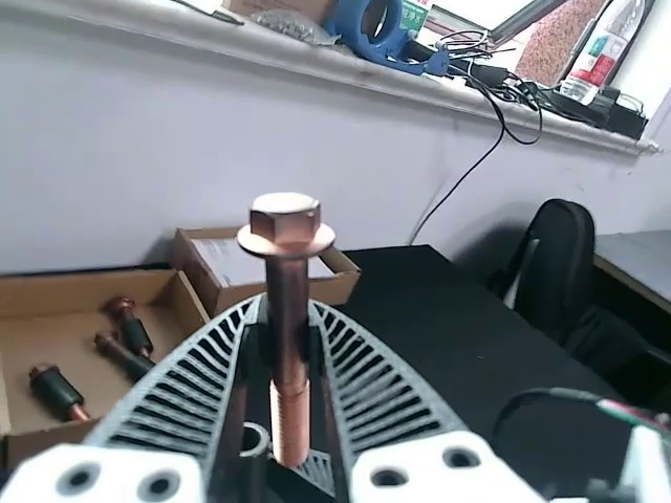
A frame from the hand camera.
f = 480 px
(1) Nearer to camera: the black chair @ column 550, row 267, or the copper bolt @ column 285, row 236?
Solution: The copper bolt sits closer.
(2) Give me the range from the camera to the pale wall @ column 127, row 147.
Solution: The pale wall @ column 127, row 147 sits about 527 millimetres away.
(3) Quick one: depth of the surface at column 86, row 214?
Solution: It's about 548 millimetres away.
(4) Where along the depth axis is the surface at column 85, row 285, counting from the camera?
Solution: That's 521 millimetres.
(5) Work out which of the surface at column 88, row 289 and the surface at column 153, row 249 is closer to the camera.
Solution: The surface at column 88, row 289 is nearer.
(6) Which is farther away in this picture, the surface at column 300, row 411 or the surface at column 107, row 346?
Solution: The surface at column 107, row 346 is farther.
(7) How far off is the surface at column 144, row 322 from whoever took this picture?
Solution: I'd say 544 millimetres.
